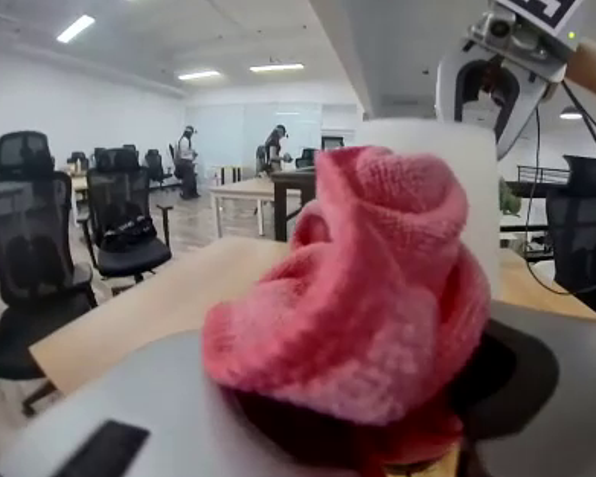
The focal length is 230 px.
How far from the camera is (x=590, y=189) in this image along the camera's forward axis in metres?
0.391

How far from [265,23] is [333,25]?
3.108 m

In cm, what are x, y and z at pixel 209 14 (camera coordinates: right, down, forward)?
(-192.9, -361.3, 297.6)

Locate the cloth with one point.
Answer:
[357, 284]

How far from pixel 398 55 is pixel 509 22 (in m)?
4.974

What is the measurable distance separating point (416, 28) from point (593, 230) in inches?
154.63

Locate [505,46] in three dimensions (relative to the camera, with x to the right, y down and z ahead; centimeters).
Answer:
(16.3, -15.9, 9.3)

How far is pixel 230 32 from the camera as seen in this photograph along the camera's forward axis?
3617 mm

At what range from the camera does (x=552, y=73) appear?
7.7 cm

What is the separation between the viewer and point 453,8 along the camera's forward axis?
1.592 meters

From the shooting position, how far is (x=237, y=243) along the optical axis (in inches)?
38.60

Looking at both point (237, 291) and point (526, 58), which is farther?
point (237, 291)

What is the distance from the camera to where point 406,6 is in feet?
6.272

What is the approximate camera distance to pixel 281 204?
1.176 metres

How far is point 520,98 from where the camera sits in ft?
0.342

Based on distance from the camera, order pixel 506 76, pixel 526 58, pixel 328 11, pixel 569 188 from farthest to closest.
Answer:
pixel 328 11 > pixel 569 188 > pixel 506 76 > pixel 526 58

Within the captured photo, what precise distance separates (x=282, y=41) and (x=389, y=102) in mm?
3309

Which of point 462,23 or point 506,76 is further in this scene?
point 462,23
